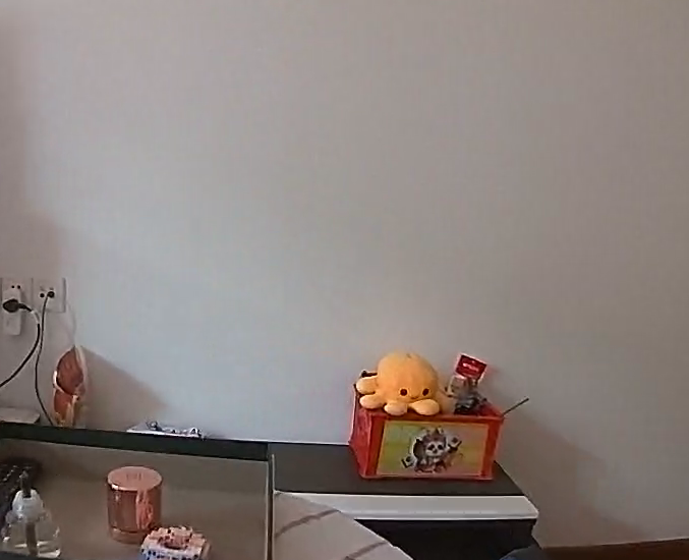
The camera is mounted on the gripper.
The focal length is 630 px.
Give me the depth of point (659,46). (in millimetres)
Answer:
About 1622 millimetres.
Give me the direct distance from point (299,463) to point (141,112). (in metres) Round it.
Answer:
It's about 0.92 metres.
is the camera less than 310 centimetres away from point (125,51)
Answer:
Yes.
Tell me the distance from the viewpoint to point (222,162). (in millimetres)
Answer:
1460 millimetres, roughly.
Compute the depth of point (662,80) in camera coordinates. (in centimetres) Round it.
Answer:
Around 163 centimetres.
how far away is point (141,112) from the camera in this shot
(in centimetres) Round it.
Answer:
I'd say 141 centimetres.
